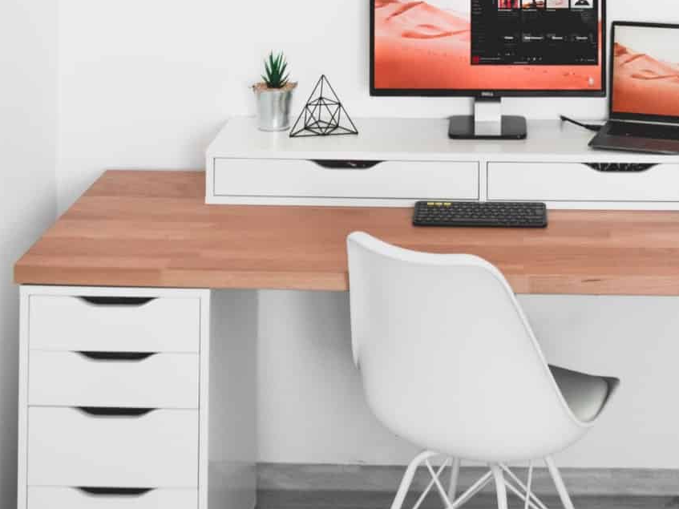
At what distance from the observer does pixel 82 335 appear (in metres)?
2.60

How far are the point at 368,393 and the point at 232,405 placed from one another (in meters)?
0.53

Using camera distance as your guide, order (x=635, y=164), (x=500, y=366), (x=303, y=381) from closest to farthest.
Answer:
1. (x=500, y=366)
2. (x=635, y=164)
3. (x=303, y=381)

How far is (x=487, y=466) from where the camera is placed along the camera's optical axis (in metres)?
3.38

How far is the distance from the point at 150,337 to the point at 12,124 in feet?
2.09

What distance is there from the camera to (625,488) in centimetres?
331

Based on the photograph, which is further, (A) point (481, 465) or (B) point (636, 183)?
(A) point (481, 465)

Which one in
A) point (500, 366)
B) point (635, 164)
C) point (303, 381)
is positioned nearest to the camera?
point (500, 366)

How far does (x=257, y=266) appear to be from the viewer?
2.51 m

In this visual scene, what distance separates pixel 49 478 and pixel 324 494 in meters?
0.88

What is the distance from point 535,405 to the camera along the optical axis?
7.69ft

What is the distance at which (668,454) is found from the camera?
330 cm

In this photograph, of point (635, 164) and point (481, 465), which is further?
point (481, 465)

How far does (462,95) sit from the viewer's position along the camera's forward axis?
3.07m

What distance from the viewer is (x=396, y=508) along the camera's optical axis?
8.51 ft

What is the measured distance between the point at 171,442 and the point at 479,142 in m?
0.89

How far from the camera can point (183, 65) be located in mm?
3231

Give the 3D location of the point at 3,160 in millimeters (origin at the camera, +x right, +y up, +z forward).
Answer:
(-662, 188, 2906)

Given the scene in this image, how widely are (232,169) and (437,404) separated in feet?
2.55

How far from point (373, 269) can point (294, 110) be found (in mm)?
971

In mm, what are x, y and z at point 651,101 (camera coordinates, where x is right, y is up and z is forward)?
(664, 325, 3012)

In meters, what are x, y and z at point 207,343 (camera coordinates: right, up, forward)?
(-0.23, -0.16, 2.59)

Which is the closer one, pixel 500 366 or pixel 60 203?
pixel 500 366
